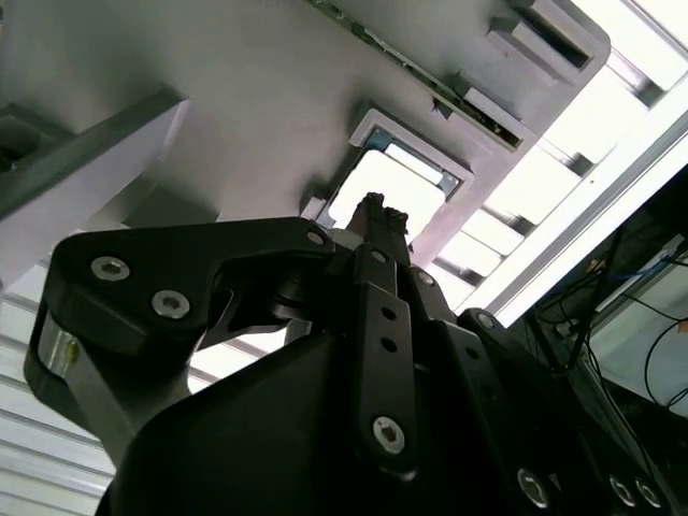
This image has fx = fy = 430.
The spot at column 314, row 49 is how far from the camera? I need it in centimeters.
18
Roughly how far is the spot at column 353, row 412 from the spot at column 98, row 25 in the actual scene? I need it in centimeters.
19
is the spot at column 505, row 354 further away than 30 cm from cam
no
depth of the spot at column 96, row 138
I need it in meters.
0.13
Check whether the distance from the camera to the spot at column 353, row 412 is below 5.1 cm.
no
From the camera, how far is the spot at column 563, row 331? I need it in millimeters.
1291
